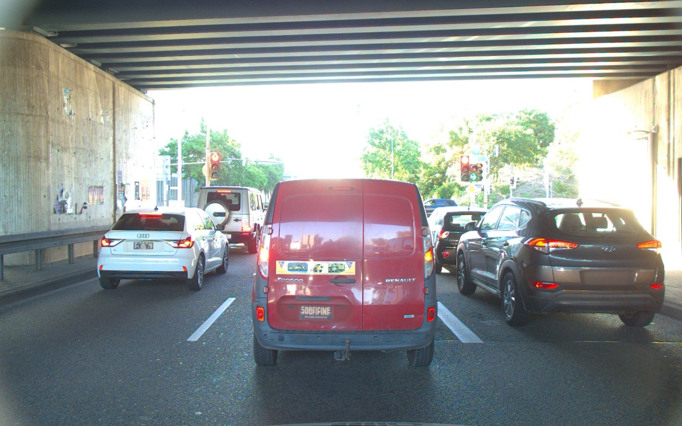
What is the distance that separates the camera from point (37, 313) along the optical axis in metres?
7.95

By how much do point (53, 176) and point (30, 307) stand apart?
201 inches

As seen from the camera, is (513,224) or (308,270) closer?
(308,270)

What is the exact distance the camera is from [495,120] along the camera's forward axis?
71.9 meters

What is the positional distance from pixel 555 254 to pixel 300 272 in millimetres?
3402

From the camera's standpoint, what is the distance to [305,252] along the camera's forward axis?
16.8 ft

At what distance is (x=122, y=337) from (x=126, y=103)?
12.2m

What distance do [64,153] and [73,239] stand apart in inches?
97.6

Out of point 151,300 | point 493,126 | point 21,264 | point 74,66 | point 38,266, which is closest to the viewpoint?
point 151,300

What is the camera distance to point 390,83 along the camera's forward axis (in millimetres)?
18831

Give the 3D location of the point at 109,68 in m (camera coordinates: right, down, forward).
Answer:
(-6.85, -3.88, 16.57)

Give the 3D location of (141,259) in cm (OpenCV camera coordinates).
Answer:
(-343, 79, 958)

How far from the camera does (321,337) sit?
5.00 meters

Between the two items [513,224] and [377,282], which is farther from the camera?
[513,224]

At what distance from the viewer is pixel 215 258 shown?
11398 mm

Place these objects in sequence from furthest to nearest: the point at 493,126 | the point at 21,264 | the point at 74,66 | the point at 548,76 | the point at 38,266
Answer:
the point at 493,126 > the point at 548,76 > the point at 74,66 > the point at 21,264 > the point at 38,266

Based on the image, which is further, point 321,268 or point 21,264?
point 21,264

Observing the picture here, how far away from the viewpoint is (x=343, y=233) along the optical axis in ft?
16.7

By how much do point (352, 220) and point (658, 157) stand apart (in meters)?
13.2

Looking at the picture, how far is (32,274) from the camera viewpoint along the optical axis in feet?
35.2

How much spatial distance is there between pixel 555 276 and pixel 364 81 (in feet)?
43.1

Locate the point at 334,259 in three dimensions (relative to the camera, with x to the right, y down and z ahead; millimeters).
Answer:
(-108, 424, 5067)

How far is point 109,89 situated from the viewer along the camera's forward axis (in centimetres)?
1591
